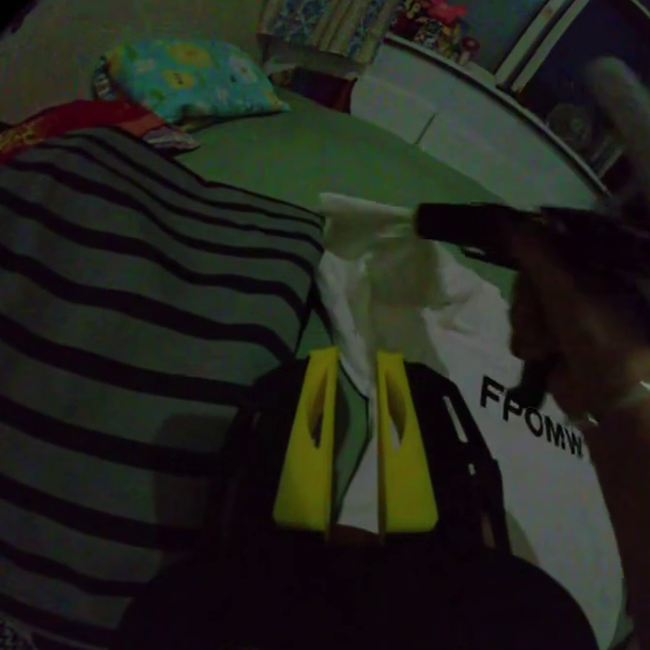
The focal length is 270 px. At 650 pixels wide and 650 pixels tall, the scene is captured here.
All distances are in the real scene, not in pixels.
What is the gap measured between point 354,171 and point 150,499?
0.853 m

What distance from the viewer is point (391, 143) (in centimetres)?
115.2

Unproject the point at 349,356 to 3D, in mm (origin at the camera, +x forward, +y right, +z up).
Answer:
(331, 29, -39)

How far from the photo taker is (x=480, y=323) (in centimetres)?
45.9

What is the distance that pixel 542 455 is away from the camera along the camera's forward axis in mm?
320

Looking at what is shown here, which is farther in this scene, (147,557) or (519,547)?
(519,547)

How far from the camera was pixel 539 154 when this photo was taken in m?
1.103

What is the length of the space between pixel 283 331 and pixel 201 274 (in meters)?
0.086

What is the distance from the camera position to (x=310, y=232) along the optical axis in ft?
1.059

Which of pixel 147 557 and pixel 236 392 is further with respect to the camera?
pixel 236 392

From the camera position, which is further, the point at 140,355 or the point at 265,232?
the point at 265,232

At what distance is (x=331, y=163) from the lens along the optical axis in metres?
0.737

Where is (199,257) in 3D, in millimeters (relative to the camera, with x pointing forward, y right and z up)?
(231, -112, 62)

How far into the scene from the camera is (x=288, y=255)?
277 millimetres

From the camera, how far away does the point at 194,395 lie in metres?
0.165

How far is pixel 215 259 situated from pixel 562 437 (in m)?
0.610

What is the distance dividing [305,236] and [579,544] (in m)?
0.656

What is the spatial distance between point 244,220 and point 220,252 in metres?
0.063

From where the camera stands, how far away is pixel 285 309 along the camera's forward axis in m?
0.241

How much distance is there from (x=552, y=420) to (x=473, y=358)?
0.220 metres

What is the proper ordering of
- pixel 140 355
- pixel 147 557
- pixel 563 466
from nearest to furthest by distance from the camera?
pixel 147 557, pixel 140 355, pixel 563 466

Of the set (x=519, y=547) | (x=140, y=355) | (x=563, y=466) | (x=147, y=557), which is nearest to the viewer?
(x=147, y=557)

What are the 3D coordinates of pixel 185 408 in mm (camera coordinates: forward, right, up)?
(158, -91, -49)
